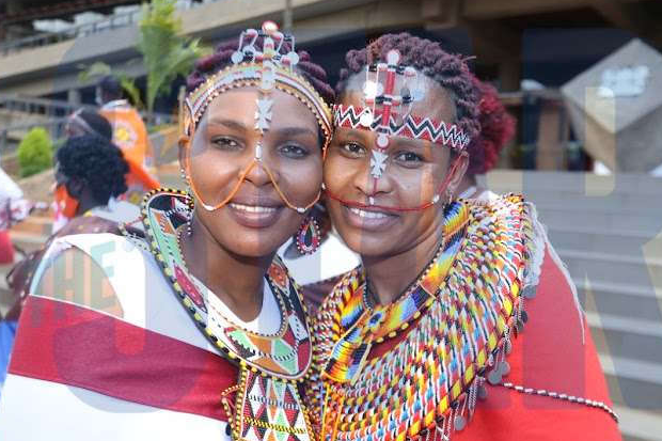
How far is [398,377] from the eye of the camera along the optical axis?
5.25 ft

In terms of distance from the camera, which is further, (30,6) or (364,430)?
(30,6)

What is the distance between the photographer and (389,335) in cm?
169

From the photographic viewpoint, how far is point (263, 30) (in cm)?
167

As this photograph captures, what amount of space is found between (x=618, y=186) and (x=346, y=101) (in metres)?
4.95

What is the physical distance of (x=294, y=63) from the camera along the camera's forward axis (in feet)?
5.47

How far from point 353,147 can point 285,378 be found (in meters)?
0.69

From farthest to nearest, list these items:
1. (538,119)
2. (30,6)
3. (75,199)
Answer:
(30,6)
(538,119)
(75,199)

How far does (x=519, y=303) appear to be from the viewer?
1502mm

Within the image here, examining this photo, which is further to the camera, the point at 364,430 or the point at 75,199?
the point at 75,199

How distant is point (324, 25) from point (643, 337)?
10469 millimetres

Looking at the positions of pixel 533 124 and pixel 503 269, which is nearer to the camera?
pixel 503 269

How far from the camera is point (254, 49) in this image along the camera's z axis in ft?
5.43

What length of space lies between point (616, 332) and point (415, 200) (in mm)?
2740

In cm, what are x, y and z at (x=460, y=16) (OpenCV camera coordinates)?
(228, -359, 1047)

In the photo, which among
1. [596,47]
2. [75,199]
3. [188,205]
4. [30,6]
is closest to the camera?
[188,205]

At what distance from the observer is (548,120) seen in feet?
32.6

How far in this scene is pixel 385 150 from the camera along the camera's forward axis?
5.24 feet

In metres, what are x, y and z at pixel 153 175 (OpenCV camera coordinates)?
(-1.33, -0.34, 4.56)

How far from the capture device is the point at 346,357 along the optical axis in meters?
1.77

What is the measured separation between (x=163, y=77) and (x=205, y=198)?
8.68 m

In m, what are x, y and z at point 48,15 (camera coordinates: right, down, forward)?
(-11.25, -8.18, 24.42)

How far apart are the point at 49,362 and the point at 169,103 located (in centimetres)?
1253
